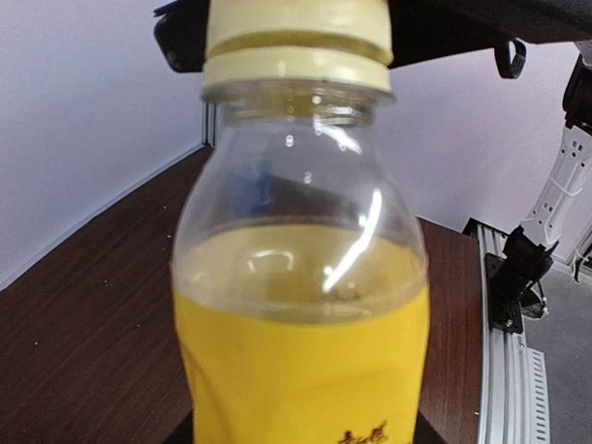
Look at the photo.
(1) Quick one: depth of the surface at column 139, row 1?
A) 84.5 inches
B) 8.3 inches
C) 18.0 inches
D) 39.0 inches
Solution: C)
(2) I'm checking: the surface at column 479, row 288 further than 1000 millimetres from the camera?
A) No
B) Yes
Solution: A)
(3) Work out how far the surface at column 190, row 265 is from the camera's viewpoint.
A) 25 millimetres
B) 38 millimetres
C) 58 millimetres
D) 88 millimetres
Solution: C)
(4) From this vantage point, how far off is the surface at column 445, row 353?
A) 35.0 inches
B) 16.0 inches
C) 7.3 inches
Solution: B)
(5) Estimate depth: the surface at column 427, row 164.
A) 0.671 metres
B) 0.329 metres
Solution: A)
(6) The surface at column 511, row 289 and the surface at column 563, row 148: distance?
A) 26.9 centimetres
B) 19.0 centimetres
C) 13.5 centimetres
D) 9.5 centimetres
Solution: A)
